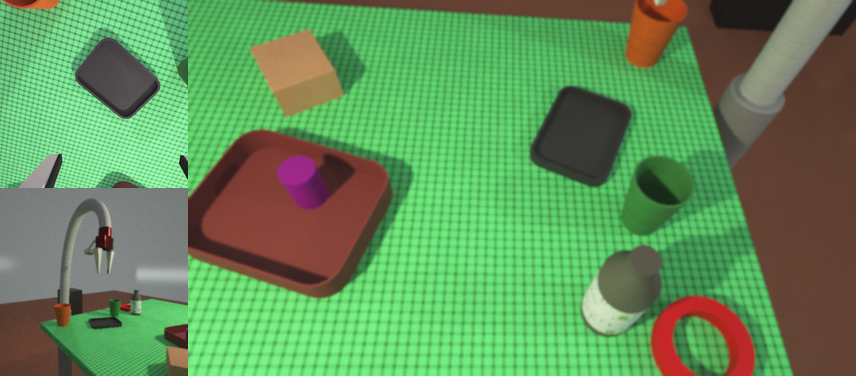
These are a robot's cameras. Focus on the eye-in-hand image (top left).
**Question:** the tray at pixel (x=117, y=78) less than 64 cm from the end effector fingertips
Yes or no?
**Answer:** Yes.

